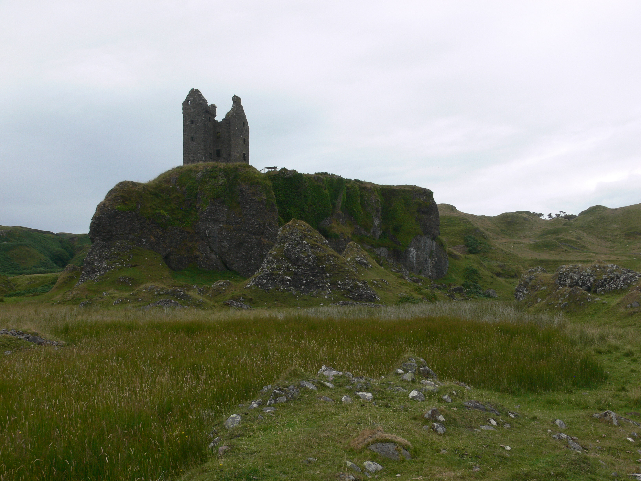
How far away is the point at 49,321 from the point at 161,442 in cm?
1269

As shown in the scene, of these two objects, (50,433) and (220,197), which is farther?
(220,197)

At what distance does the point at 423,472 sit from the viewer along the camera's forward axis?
3.52 meters

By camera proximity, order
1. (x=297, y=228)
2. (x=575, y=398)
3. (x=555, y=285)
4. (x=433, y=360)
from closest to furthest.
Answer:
(x=575, y=398), (x=433, y=360), (x=555, y=285), (x=297, y=228)

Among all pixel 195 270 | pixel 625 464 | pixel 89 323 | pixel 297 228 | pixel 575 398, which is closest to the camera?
pixel 625 464

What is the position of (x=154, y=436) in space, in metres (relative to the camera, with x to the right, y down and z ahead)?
(-2.02, 2.39, 4.51)

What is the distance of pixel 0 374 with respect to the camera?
22.0ft

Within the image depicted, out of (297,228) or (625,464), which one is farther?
(297,228)

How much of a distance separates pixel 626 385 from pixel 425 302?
18.7m

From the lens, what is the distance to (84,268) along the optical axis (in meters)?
31.4

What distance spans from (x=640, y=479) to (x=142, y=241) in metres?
36.7

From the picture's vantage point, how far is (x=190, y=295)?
77.4 ft

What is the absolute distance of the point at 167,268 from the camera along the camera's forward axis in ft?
111

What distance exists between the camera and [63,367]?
24.5 feet

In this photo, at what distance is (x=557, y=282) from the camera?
22.2m

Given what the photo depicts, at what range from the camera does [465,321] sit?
1345 centimetres

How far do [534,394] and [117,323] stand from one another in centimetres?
1333

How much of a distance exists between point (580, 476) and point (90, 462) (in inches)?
199

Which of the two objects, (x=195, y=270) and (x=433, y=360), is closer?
(x=433, y=360)

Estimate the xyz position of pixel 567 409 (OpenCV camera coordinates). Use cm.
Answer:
(443, 303, 663)

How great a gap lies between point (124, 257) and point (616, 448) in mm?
34636

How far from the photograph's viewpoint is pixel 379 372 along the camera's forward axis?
7.68 metres

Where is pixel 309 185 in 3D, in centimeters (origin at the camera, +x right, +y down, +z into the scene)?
(-142, -697, 4666)
